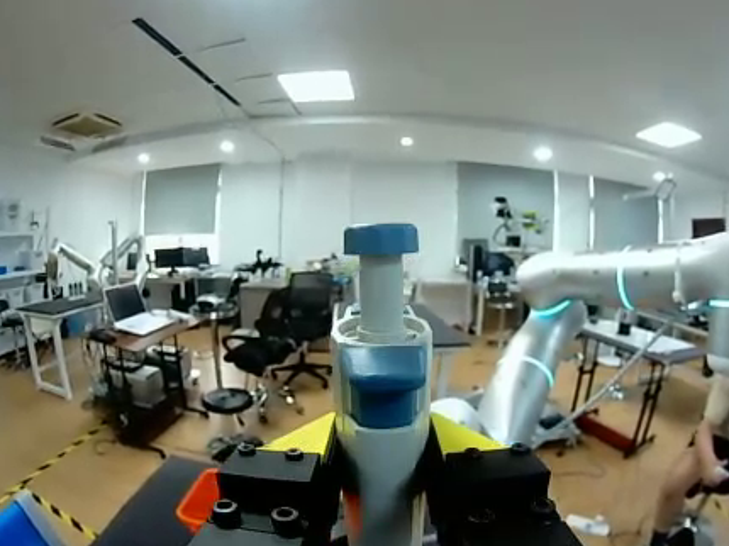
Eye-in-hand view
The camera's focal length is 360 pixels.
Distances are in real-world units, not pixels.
The distance of the spot at x=667, y=129 from the spot at x=580, y=523 is about 3.71 m.
The spot at x=428, y=99 sits 3.10 m from the camera.
The camera is separated from the spot at x=580, y=523 by 1.18 m.
Comparing the spot at x=633, y=382 and the spot at x=584, y=183, the more distant object is the spot at x=584, y=183.
The image puts the spot at x=667, y=129 at a depth of 2.54 m.
The camera depth at the spot at x=387, y=78 is 2.71 m.
